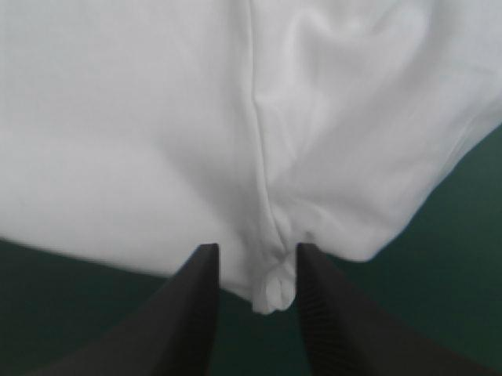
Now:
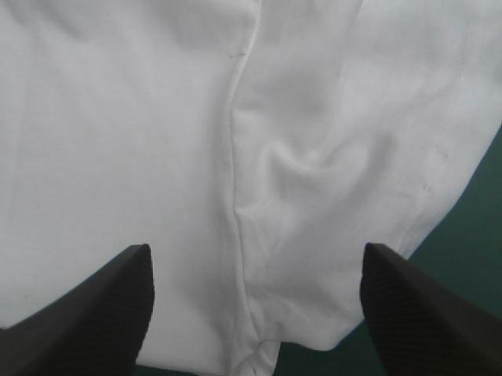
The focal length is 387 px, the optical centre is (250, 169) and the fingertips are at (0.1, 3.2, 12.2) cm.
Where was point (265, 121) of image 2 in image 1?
out of view
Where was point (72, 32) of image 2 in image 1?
out of view
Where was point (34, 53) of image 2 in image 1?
out of view
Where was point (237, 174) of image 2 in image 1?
[258, 50]
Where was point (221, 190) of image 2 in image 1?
[238, 72]
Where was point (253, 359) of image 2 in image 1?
[279, 270]
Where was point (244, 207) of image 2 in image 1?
[266, 94]
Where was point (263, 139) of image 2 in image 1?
[293, 8]
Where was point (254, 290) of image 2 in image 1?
[278, 195]
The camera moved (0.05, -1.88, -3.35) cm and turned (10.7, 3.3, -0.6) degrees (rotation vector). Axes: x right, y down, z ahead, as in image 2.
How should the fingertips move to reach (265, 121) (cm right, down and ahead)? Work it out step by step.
In image 1: out of view, so can't triangulate
Depth ≈ 18.3 cm
Right of the camera = (x − centre x) × depth ÷ focal length = (265 − 250) × 18.3 ÷ 387 = 0.7 cm
Down from the camera = (y − centre y) × depth ÷ focal length = (121 − 169) × 18.3 ÷ 387 = -2.3 cm
Offset = (right, down, depth) − fingertips = (0.7, -2.3, 18.3) − (0.1, 3.2, 12.2) = (0.6, -5.5, 6.1) cm
Between the fingers? no
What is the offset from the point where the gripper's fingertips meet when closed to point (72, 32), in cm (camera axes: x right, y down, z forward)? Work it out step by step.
In image 1: out of view, so can't triangulate
Depth ≈ 19.8 cm
Right of the camera = (x − centre x) × depth ÷ focal length = (72 − 250) × 19.8 ÷ 387 = -9.1 cm
Down from the camera = (y − centre y) × depth ÷ focal length = (32 − 169) × 19.8 ÷ 387 = -7.0 cm
Offset = (right, down, depth) − fingertips = (-9.1, -7.0, 19.8) − (0.1, 3.2, 12.2) = (-9.2, -10.2, 7.6) cm
Between the fingers? no
